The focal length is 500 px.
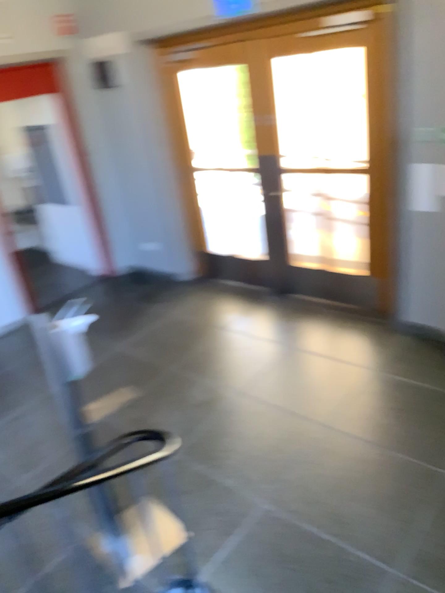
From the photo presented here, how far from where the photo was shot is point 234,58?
4.10 m

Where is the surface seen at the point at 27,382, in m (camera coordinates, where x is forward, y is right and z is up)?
(4.11, -1.60, -0.76)

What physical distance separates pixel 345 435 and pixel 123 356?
2.01 meters

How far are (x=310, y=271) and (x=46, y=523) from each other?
2930mm

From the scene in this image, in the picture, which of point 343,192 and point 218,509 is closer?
point 218,509

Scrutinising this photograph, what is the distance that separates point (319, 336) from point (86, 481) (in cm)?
210

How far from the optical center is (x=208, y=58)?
13.9 ft

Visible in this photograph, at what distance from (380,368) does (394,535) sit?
137 cm

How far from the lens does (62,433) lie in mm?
3357

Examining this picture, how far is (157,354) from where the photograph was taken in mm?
4160

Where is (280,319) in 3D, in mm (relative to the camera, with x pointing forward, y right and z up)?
(4391, 520, -262)

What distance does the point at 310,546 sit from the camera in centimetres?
237

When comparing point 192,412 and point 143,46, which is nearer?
point 192,412

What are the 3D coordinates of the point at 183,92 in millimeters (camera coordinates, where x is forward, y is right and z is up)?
(4613, -355, 1830)

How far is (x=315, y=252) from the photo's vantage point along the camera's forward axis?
4.41 m

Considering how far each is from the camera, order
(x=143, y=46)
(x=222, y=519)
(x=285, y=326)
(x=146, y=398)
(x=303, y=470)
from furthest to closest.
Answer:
1. (x=143, y=46)
2. (x=285, y=326)
3. (x=146, y=398)
4. (x=303, y=470)
5. (x=222, y=519)

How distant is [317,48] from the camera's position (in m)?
3.62

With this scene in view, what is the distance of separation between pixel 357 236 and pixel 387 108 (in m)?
1.05

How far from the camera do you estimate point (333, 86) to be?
3658 millimetres

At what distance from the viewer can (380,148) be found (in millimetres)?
3576

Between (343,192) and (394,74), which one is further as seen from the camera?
(343,192)

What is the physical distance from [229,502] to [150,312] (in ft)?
8.36

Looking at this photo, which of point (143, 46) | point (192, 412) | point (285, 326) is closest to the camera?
point (192, 412)
